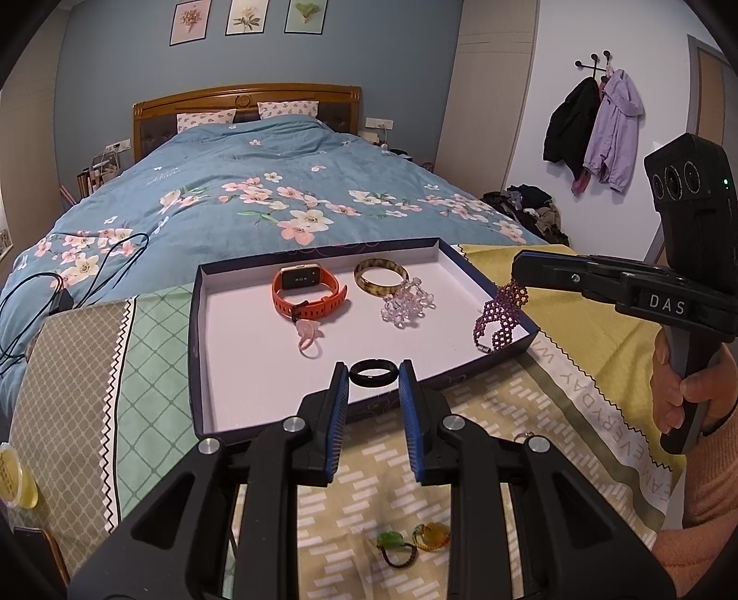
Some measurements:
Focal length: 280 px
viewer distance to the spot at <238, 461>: 0.066 meters.
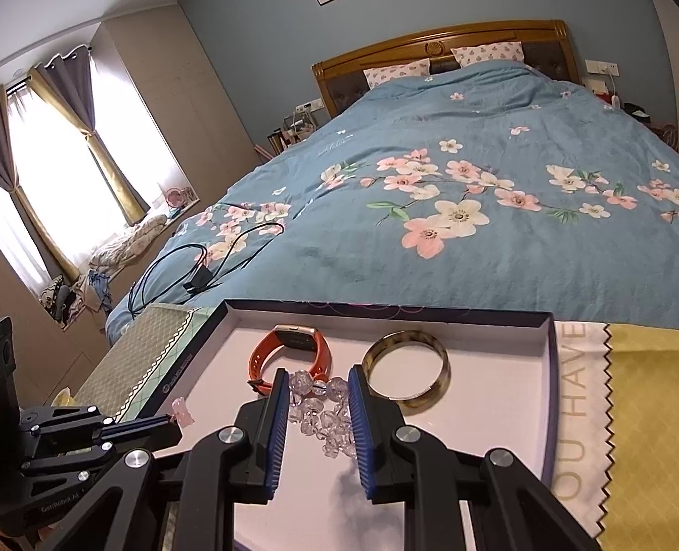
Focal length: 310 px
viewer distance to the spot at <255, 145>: 2.741 meters.
